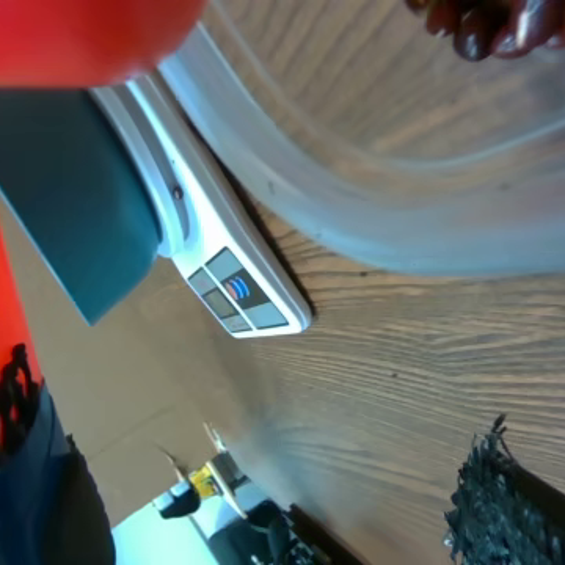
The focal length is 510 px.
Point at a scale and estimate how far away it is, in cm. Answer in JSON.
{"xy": [90, 157], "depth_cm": 25.8}
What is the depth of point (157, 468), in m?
1.10
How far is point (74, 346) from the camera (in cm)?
104.8
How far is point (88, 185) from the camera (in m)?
0.26
